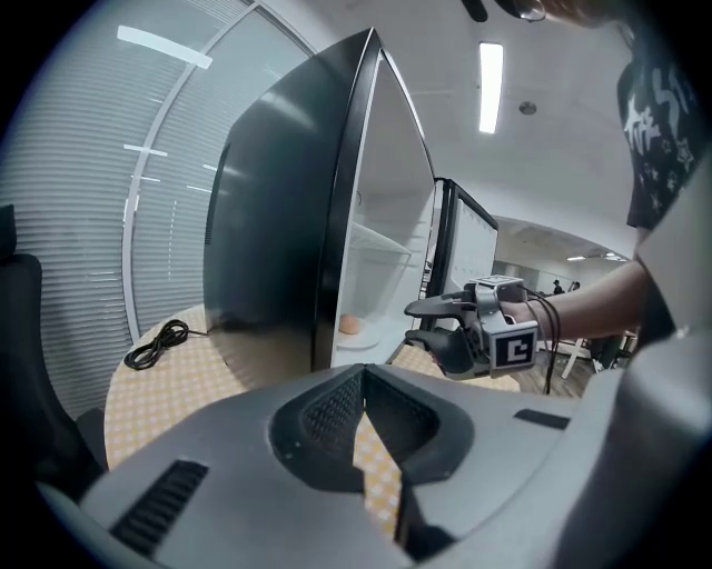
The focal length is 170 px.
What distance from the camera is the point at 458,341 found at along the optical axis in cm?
21.2

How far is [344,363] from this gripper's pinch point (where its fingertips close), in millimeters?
169

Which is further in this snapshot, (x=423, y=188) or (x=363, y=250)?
(x=363, y=250)

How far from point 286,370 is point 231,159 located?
0.318 m

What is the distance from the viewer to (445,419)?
49 mm

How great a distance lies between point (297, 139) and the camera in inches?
4.44

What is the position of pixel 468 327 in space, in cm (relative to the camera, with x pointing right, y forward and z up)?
(16.3, 21.5, -6.4)

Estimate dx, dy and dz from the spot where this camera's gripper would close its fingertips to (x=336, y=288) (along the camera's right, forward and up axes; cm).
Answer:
(-2.3, 0.9, 5.0)

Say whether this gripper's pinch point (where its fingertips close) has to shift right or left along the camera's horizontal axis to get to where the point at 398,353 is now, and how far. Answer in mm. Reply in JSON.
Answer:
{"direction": "right", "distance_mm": 100}

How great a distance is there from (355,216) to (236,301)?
1.307 feet

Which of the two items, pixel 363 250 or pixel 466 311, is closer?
pixel 466 311

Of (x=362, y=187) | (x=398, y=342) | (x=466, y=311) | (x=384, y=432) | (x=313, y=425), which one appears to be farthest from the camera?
(x=362, y=187)

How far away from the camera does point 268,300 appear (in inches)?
5.49

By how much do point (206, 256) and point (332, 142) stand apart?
324mm

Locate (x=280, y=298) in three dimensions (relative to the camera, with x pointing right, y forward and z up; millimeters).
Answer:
(-62, 130, -12)

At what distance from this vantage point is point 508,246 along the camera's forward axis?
2806 mm

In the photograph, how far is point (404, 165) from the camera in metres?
0.325

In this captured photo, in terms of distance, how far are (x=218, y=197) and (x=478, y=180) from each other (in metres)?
3.430

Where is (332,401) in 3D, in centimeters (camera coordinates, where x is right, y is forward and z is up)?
(-1.2, 7.3, -5.9)

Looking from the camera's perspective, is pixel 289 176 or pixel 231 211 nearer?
pixel 289 176

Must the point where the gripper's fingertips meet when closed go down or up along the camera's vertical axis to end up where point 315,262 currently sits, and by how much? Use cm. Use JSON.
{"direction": "up", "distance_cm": 6.7}

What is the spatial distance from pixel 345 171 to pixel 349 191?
0.014 meters

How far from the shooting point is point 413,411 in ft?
0.212

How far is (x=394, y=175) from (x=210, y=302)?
49.5 centimetres

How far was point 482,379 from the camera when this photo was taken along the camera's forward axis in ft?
1.034

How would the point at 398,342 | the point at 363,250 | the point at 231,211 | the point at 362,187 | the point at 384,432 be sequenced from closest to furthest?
1. the point at 384,432
2. the point at 231,211
3. the point at 398,342
4. the point at 362,187
5. the point at 363,250

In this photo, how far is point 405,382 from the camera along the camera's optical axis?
79mm
